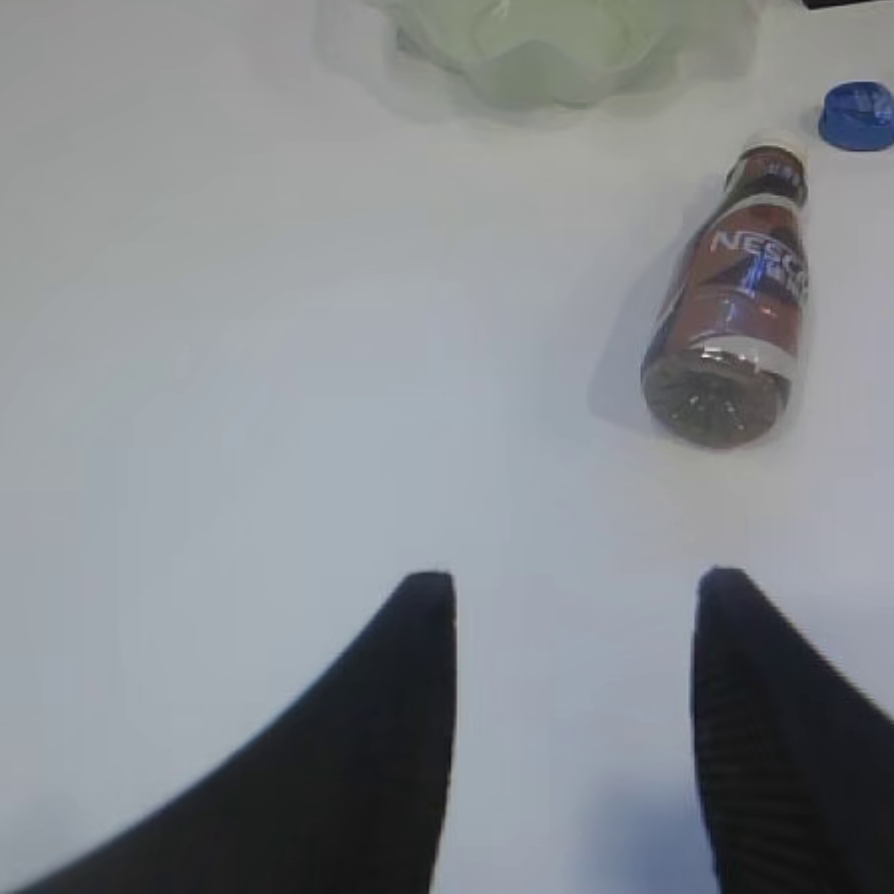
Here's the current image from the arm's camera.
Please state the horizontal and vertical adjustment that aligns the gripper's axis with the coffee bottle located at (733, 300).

63 mm right; 32 mm down

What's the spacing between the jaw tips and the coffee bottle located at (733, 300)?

Approximately 270 mm

